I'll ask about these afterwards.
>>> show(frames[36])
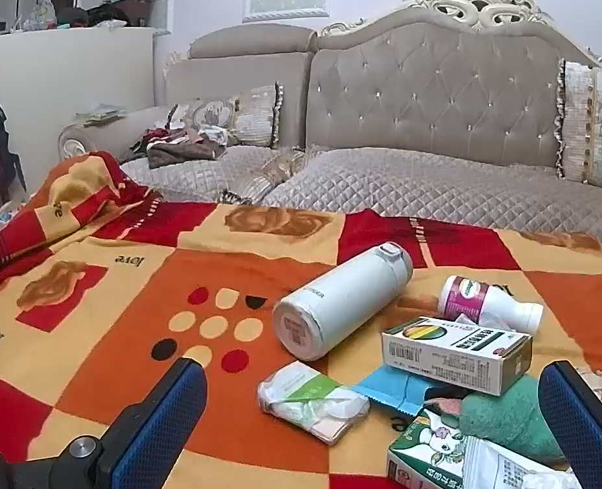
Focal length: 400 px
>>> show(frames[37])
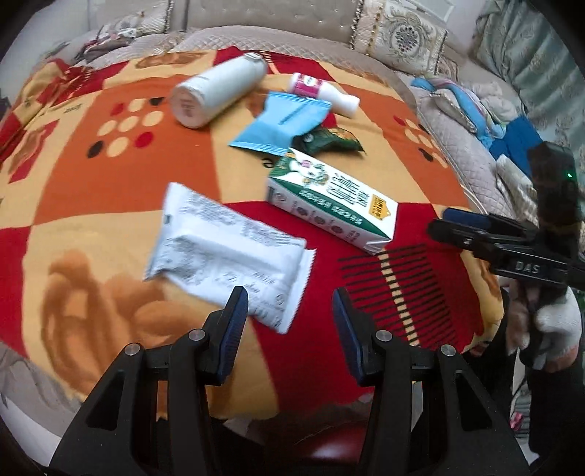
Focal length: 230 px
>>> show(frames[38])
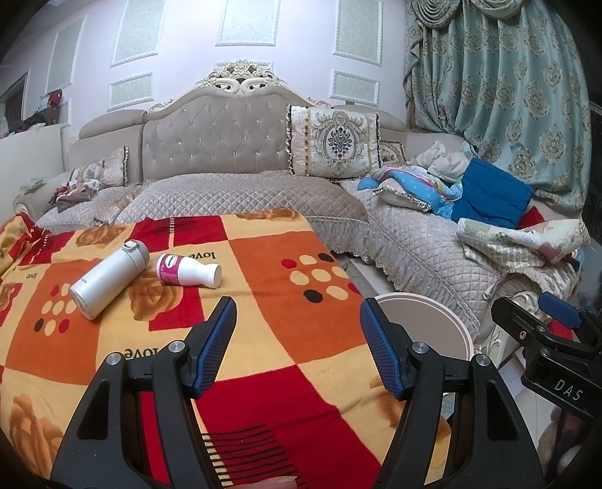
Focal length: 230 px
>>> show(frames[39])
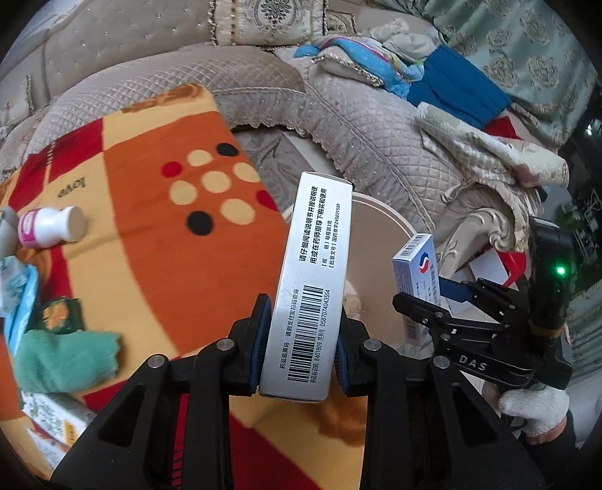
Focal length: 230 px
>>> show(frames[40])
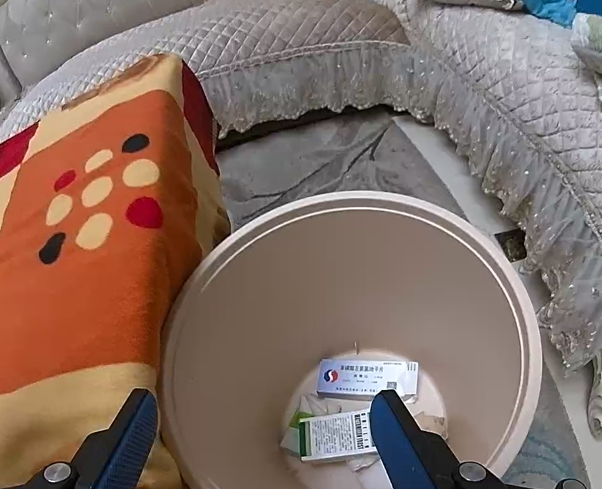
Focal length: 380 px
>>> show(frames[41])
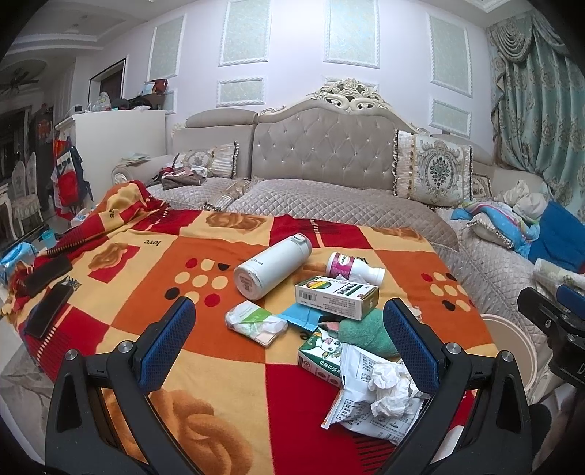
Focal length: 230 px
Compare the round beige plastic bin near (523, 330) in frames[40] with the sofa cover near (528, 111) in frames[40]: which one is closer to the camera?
the round beige plastic bin
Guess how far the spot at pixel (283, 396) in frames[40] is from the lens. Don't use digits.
four hundred twenty-four millimetres
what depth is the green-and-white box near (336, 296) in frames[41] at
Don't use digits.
two hundred fifty-six millimetres
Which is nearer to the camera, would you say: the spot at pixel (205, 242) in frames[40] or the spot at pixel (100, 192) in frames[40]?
the spot at pixel (100, 192) in frames[40]
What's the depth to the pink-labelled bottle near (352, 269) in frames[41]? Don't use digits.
three hundred ninety-two millimetres
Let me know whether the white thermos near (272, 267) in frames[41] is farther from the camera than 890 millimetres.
no
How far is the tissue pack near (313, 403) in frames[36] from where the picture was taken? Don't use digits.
two hundred eighty-eight millimetres
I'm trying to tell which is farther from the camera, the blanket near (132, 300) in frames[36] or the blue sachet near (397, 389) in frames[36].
the blanket
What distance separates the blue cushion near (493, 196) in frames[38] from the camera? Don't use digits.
eight hundred thirty-eight millimetres
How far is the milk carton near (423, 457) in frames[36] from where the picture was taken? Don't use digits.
two hundred fifteen millimetres
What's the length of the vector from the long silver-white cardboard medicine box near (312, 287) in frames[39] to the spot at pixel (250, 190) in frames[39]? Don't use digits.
one hundred eighty-two millimetres
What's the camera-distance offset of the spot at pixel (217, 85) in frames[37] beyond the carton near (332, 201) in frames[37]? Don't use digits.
thirty-one millimetres
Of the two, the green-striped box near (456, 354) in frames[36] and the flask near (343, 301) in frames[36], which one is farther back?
the flask
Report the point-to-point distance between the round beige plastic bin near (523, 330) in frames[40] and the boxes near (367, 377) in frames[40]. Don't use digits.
two hundred fifty-six millimetres
